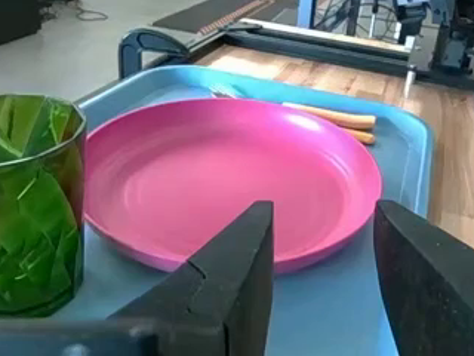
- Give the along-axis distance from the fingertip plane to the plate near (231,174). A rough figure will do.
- approx. 0.30 meters
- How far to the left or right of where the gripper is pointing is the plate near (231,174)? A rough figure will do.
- left by 0.06 meters
